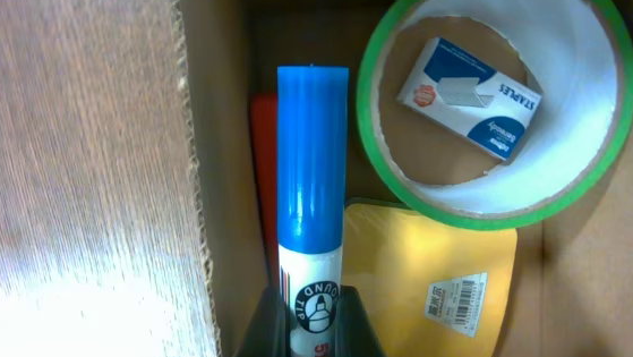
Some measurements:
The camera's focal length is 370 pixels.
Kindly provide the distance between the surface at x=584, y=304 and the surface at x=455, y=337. 5.5 cm
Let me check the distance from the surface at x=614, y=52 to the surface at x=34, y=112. 23.5 cm
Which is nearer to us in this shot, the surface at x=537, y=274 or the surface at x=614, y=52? The surface at x=614, y=52
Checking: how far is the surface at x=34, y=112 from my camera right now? 17.0 cm
